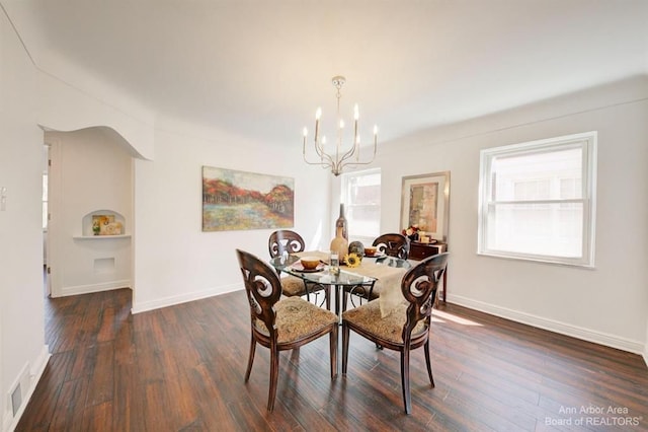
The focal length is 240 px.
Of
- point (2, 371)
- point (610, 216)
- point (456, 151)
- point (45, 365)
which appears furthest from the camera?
point (456, 151)

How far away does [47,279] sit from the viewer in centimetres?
404

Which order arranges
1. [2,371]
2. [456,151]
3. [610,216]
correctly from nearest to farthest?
1. [2,371]
2. [610,216]
3. [456,151]

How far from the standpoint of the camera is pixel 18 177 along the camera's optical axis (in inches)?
60.9

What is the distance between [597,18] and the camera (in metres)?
1.50

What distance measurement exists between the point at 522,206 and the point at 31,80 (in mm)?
4725

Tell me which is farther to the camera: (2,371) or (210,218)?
(210,218)

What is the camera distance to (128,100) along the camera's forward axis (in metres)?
2.61

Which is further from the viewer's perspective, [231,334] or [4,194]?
[231,334]

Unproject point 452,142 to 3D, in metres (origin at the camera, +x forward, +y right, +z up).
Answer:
(3.43, 1.81, 1.04)

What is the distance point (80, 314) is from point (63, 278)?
3.60 feet

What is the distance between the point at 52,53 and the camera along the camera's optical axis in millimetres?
1858

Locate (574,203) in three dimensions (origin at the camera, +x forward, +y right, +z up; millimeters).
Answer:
(2604, 2680, 135)

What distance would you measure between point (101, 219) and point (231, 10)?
403 centimetres

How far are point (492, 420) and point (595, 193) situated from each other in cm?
243

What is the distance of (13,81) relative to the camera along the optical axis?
4.76ft

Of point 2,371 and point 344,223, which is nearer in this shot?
point 2,371

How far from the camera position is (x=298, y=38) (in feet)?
5.52

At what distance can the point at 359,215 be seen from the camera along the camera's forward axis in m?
4.92

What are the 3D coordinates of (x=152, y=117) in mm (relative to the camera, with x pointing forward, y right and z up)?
(3012, -2123, 1221)

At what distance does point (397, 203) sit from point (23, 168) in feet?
13.4

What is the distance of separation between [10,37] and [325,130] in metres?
2.83

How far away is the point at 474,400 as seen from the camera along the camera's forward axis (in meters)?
1.68
